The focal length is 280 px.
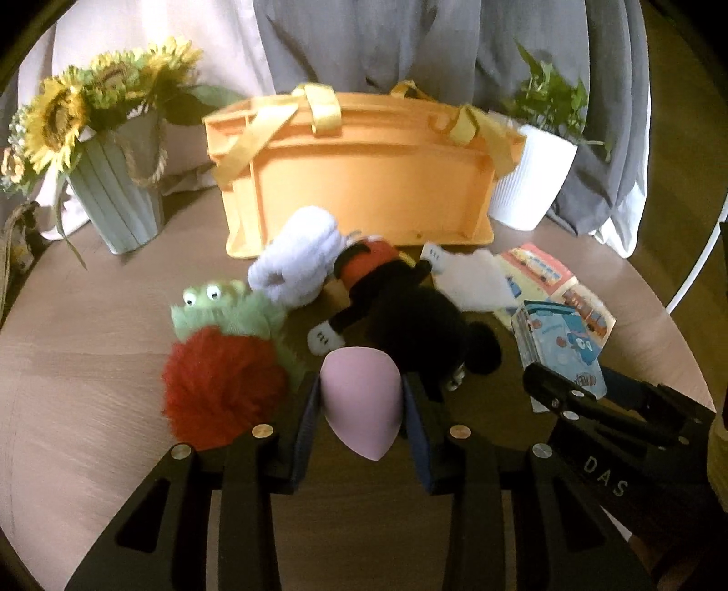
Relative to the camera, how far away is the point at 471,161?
8.56 inches

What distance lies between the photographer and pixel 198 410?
0.352ft

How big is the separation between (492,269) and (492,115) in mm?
220

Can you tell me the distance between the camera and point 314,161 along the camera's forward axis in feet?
0.66

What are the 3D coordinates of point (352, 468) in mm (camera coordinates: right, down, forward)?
(-5, 90, 140)

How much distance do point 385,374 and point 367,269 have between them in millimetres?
77

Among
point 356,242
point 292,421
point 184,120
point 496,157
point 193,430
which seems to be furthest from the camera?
point 184,120

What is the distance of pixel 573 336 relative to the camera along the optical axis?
141 millimetres

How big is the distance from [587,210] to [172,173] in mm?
714

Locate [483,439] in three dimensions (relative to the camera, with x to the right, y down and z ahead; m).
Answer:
(0.036, 0.039, 0.071)

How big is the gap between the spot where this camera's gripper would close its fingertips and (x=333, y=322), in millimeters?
58

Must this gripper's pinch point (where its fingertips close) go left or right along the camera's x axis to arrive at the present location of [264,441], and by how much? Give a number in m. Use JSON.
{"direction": "left", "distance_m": 0.028}

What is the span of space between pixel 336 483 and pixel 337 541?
0.116ft

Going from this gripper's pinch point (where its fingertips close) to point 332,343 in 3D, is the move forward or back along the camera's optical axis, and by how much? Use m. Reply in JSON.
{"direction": "forward", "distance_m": 0.052}

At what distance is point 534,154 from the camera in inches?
10.05

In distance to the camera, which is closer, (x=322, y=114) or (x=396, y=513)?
(x=396, y=513)

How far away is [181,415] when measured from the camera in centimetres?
10.6

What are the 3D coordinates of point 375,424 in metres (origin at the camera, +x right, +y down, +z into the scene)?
(0.006, 0.045, 0.104)

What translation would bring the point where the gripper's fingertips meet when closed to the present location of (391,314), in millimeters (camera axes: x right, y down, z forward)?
(17, -32, 28)

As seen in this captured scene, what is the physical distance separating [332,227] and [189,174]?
1.231 ft

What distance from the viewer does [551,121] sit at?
9.59 inches

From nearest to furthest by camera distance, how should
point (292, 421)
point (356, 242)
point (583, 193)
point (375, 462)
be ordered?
point (292, 421) → point (375, 462) → point (356, 242) → point (583, 193)

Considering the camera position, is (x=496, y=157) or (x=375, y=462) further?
(x=496, y=157)

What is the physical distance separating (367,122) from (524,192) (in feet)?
0.81

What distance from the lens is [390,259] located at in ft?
0.57

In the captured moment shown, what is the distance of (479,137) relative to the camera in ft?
0.62
